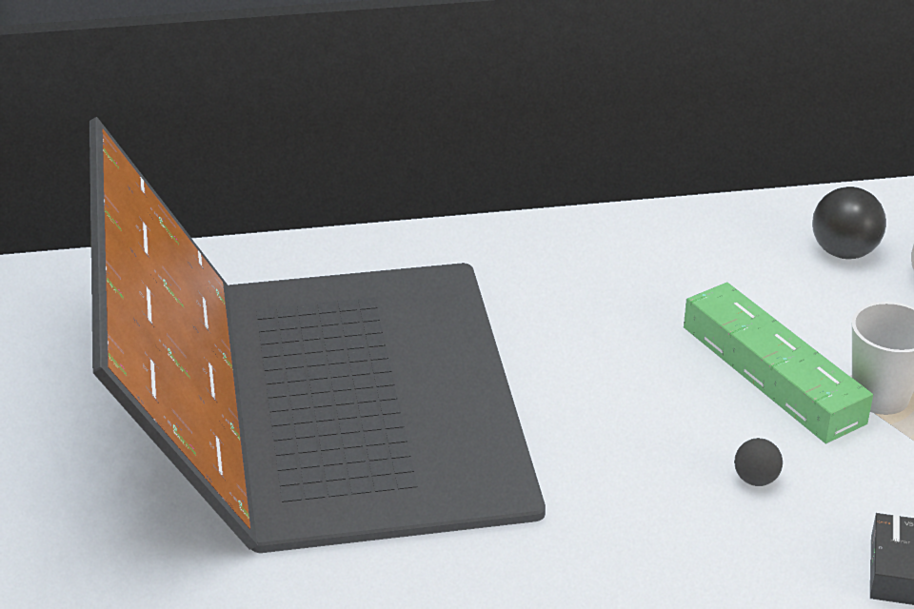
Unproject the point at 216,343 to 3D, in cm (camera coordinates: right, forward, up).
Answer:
(-21.0, 156.8, -3.5)

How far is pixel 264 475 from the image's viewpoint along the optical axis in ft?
4.85

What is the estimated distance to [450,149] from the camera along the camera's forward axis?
201.3 cm

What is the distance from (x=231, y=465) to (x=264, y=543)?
0.07m

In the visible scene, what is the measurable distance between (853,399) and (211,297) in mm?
574

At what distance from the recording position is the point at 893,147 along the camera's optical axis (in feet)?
6.93

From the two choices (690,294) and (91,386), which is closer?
(91,386)

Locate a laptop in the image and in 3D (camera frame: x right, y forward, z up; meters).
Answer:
[304, 383], at (-0.134, 1.574, -0.069)

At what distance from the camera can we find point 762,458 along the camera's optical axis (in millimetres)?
1465

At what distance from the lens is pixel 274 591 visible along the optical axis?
4.561 ft

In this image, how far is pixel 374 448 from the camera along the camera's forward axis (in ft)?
4.94

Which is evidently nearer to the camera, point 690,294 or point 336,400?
point 336,400

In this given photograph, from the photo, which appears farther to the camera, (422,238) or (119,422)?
(422,238)

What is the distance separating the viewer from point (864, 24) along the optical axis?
2.00 m

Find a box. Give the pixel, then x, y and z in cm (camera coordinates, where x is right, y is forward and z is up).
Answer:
(778,363), at (28.0, 156.5, -5.1)

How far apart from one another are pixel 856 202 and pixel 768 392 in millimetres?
243

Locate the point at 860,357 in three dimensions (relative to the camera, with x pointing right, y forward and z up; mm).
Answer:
(345, 1538, -45)

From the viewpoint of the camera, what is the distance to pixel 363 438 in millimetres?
1517

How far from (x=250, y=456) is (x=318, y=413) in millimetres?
76
